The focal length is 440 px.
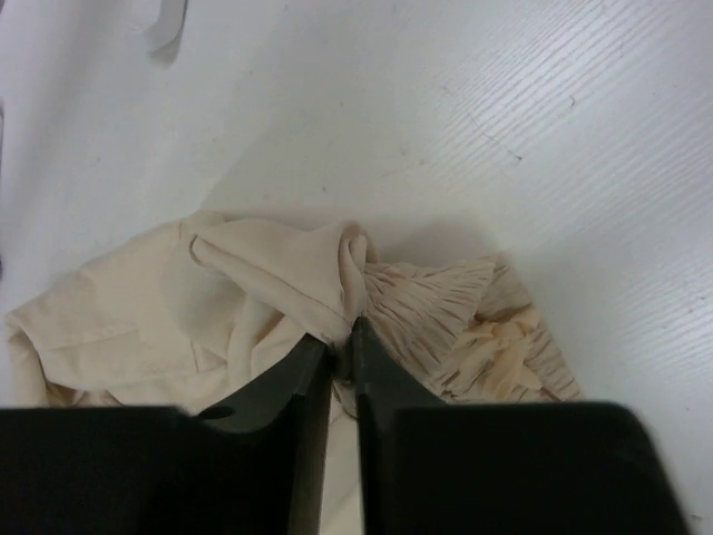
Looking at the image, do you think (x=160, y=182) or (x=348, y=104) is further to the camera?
(x=160, y=182)

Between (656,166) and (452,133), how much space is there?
105mm

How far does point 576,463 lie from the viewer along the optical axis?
0.101ft

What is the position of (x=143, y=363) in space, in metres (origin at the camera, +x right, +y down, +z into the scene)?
(-0.182, 0.079, 0.370)

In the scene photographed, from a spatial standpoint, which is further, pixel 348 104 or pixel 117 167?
pixel 117 167

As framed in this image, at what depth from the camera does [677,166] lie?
0.706 feet

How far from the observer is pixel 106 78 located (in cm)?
35.3

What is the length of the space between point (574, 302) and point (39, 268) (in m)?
0.490

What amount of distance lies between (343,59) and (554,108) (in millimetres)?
128

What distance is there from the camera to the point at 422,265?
27.9cm

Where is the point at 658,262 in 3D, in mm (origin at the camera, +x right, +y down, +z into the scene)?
(157, -4, 227)

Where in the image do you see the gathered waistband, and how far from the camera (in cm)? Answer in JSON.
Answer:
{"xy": [446, 301], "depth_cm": 22.1}

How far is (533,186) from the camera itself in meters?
0.244

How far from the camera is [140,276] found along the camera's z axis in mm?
370

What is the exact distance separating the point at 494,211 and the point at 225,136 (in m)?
0.196

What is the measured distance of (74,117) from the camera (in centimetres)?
37.8

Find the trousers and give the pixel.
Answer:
(334,268)

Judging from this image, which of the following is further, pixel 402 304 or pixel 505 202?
pixel 505 202

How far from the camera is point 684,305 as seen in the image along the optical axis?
0.227m
